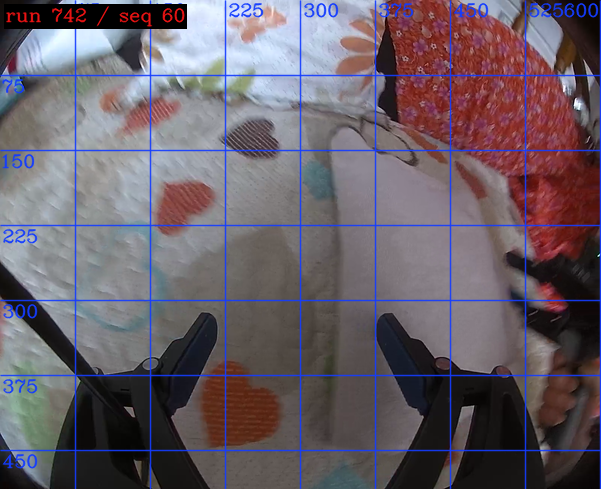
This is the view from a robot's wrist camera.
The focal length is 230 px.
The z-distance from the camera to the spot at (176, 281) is 0.154 m.
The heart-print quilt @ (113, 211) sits 0.164 m from the camera.
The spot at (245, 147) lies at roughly 0.235 m from the camera.
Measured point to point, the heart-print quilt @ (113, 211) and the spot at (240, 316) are 0.158 m apart.
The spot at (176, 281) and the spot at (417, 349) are 0.159 m apart.
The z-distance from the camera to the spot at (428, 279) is 0.165 m.
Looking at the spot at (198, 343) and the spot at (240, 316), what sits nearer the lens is the spot at (198, 343).
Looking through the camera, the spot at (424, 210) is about 0.196 m away.
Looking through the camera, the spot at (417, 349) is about 0.082 m away.
